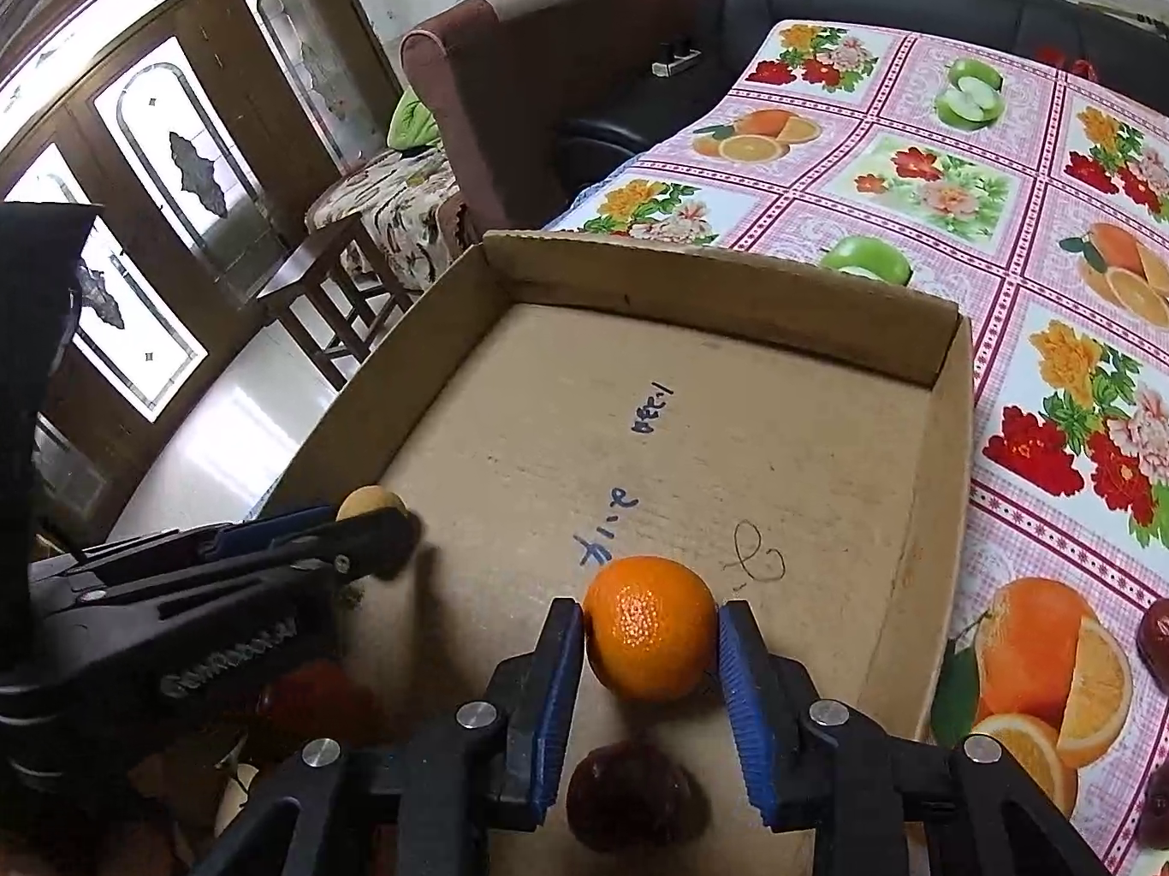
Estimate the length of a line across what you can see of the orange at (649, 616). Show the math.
Actual span ≈ 3.4 cm
Opposite edges: (649, 556), (649, 700)
Span in pixels = 700 - 556 = 144 px
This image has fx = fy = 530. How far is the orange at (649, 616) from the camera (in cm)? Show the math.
Depth = focal length × actual span / span in pixels = 530 × 3.4 / 144 = 12.5 cm
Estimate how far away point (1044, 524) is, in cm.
13.5
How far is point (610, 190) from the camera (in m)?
0.291
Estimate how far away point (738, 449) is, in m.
0.171
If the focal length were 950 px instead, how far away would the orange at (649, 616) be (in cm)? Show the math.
Depth = focal length × actual span / span in pixels = 950 × 3.4 / 144 = 22.4 cm
